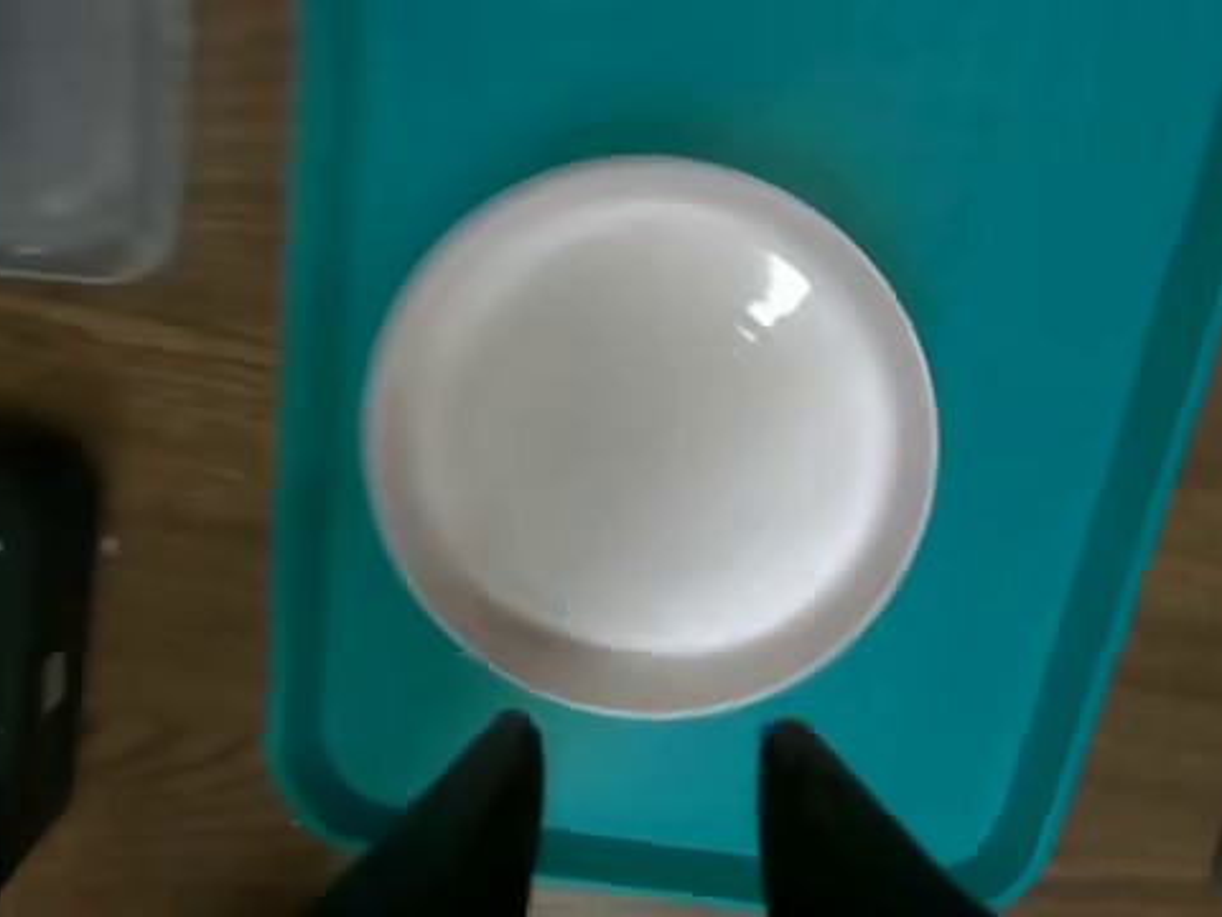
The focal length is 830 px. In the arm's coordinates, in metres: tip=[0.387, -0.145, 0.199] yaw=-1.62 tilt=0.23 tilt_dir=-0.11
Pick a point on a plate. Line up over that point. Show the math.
Plate: pixel (653, 434)
Where the gripper would land: (644, 429)
Offset right in the image ~ 0.003 m
Offset up in the image ~ -0.001 m
Image right, in the arm's axes = (cos(yaw), sin(yaw)) = (cos(-1.62), sin(-1.62)) = (-0.049, -0.999)
Image up, in the arm's axes = (-sin(yaw), cos(yaw)) = (0.999, -0.049)
Move = offset right * image right + offset up * image up = 0.003 * (-0.049, -0.999) + (-0.001) * (0.999, -0.049) = (-0.001, -0.003) m
New position = tip + move = (0.387, -0.145) + (-0.001, -0.003) = (0.386, -0.148) m
Distance to move = sqrt((-0.001)**2 + (-0.003)**2) = 0.003 m
Lined up before the move (within 0.02 m)? 0.003 < 0.02, so yes
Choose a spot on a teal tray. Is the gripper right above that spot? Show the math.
Teal tray: pixel (1111, 306)
Where the gripper would land: (644, 429)
Offset right in the image ~ 0.160 m
Offset up in the image ~ 0.045 m
Image right, in the arm's axes = (cos(yaw), sin(yaw)) = (cos(-1.62), sin(-1.62)) = (-0.049, -0.999)
Image up, in the arm's axes = (-sin(yaw), cos(yaw)) = (0.999, -0.049)
Move = offset right * image right + offset up * image up = 0.160 * (-0.049, -0.999) + 0.045 * (0.999, -0.049) = (0.037, -0.162) m
New position = tip + move = (0.387, -0.145) + (0.037, -0.162) = (0.424, -0.307) m
Distance to move = sqrt(0.037**2 + (-0.162)**2) = 0.166 m
Lined up (within 0.02 m)? 0.166 >= 0.02, so no
